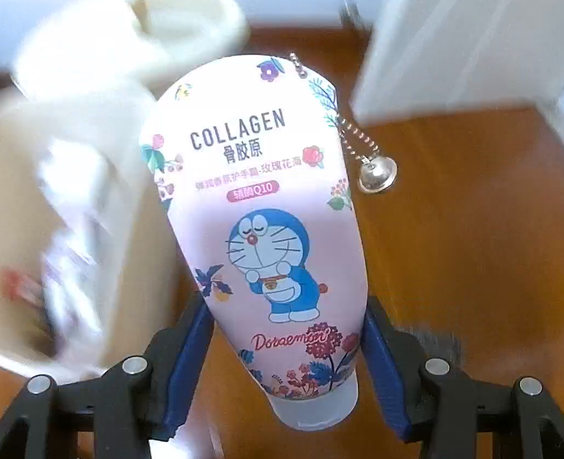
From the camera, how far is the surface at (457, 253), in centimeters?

51.7 cm.

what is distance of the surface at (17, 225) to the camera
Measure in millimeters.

278 mm.

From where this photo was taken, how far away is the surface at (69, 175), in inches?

12.0 in.

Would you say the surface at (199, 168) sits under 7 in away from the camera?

Yep.

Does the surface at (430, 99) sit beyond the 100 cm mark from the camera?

Nope.

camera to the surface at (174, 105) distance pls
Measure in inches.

3.3 in.

